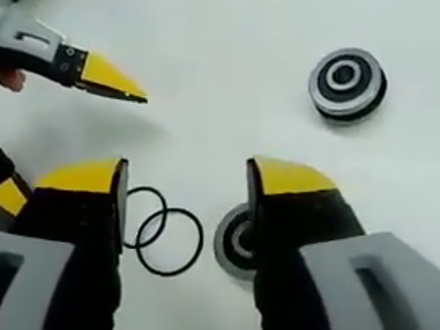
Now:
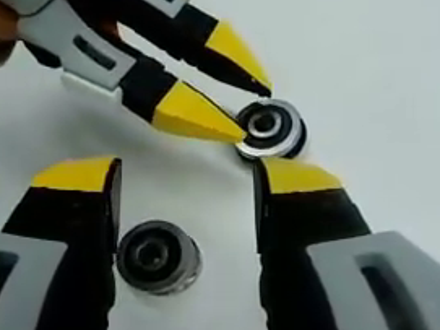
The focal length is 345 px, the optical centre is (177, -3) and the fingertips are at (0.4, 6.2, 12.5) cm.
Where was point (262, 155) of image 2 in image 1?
[341, 109]
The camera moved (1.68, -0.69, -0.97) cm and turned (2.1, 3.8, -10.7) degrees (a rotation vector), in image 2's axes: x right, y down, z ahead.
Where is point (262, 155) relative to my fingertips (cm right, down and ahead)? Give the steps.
Match in image 1: (341, 109)
Lens distortion: too large to triangulate
Depth: about 16.9 cm
Right of the camera: about 4.6 cm
Down from the camera: about 8.5 cm
From the fingertips = (right, down, depth) - fingertips = (4.6, 8.5, 16.9) - (0.4, 6.2, 12.5) = (4.2, 2.3, 4.4) cm
If I closed now, would that point be between the fingertips? no
